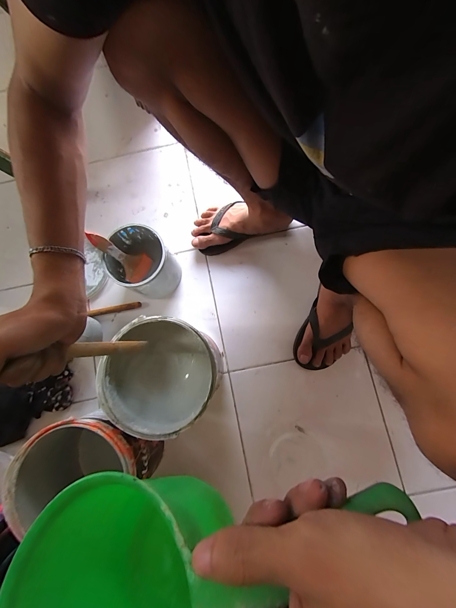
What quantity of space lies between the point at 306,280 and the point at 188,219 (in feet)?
1.05

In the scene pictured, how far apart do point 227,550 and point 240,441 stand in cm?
44.4

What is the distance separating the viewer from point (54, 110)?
0.853 feet

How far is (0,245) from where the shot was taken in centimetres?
64.3

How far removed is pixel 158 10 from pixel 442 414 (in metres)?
0.36

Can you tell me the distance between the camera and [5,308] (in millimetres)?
651

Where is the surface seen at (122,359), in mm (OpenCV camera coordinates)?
(-182, 96, 435)

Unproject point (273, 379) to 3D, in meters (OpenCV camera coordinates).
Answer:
(0.099, 0.165, 0.554)

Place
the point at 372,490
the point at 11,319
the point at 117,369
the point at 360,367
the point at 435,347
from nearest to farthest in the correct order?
1. the point at 372,490
2. the point at 435,347
3. the point at 11,319
4. the point at 117,369
5. the point at 360,367

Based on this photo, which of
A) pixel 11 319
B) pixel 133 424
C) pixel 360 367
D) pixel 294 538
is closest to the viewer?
pixel 294 538

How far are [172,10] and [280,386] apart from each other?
22.03 inches

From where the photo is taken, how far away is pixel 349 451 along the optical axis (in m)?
0.52

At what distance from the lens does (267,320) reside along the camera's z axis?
573 mm

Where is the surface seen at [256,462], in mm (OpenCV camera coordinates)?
(59, 325, 518)

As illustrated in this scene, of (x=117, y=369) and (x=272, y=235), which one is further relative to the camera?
(x=272, y=235)

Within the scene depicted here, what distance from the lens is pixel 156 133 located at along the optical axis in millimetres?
652

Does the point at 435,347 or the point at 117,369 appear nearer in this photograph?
the point at 435,347

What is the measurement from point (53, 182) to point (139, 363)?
29.0 centimetres

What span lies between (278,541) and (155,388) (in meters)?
0.36

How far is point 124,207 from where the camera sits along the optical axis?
2.064 ft

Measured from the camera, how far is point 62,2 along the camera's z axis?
0.18 m

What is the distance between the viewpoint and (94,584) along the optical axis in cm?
21.6
